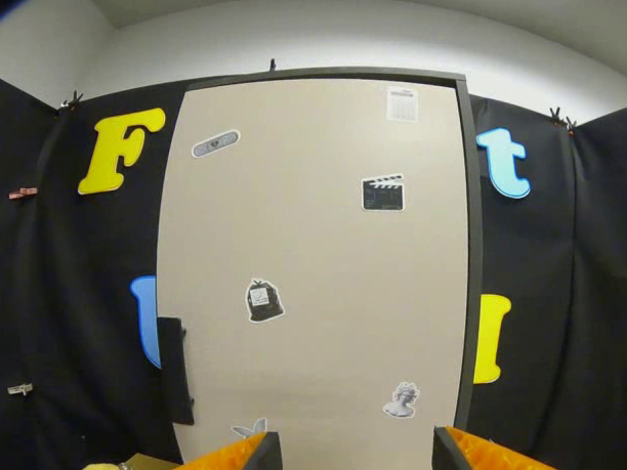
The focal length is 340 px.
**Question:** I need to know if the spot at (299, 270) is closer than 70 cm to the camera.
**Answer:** Yes

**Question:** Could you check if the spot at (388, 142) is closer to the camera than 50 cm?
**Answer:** Yes

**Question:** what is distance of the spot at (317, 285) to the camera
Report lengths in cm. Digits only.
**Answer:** 30.3

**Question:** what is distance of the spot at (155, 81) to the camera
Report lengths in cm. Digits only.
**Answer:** 92.4

